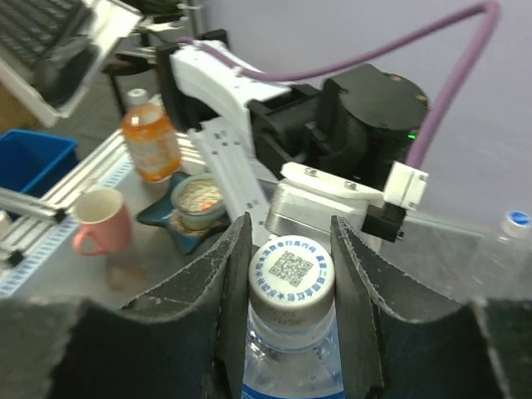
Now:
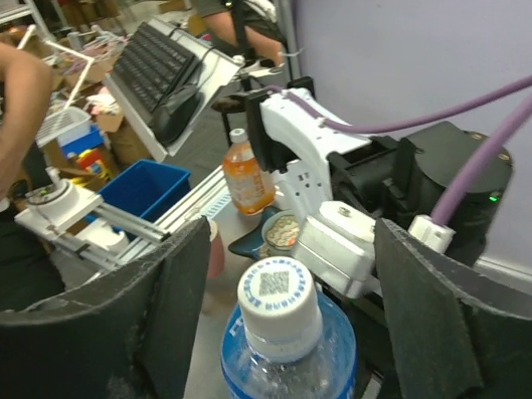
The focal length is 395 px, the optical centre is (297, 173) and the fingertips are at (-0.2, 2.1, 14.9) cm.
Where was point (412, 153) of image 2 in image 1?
[337, 94]
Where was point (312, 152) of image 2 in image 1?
[230, 102]
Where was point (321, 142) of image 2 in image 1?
[239, 91]
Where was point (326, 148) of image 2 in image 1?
[245, 96]
